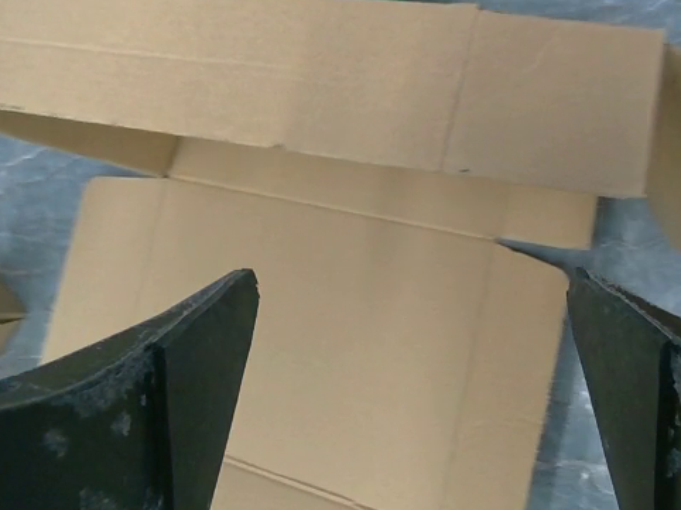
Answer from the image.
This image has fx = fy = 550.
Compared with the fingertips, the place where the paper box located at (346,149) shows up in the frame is higher.
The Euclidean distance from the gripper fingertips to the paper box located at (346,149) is 52mm.
